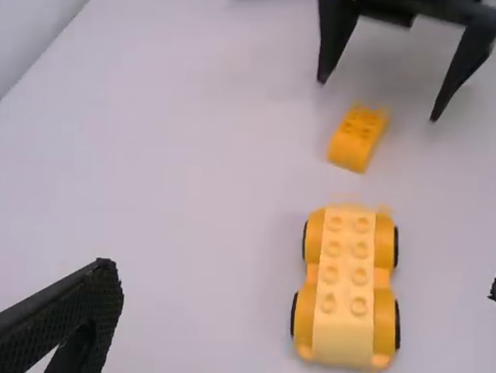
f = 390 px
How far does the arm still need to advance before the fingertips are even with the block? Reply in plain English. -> 20.4 centimeters in the pointing direction.
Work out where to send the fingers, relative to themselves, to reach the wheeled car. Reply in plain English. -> 2.1 centimeters right, 9.4 centimeters down and 8.4 centimeters forward from the fingertips.
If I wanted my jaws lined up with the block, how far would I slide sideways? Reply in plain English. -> Roughly 4.0 centimeters right.
